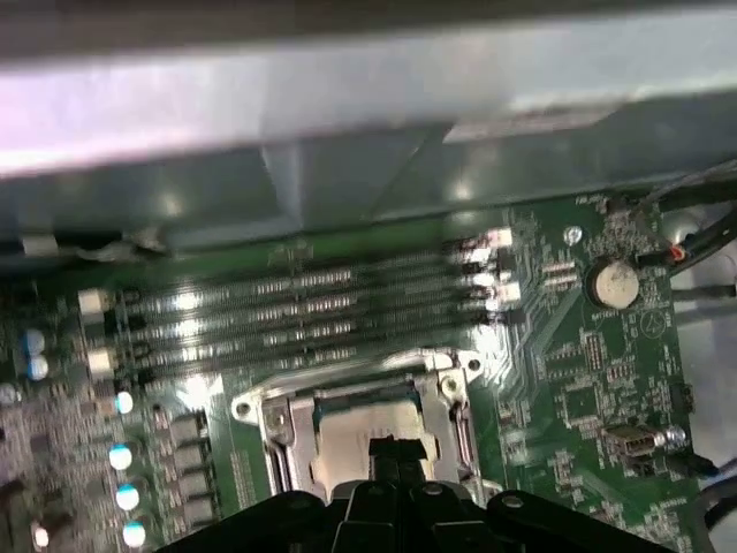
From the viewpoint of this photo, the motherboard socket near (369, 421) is 0.177 m away.
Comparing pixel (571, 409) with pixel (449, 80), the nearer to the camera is pixel (449, 80).
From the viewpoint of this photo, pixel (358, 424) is 0.177 m away.
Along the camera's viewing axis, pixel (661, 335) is 0.203 m out.
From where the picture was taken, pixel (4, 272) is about 0.155 m away.
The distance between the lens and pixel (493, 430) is 0.193 m.
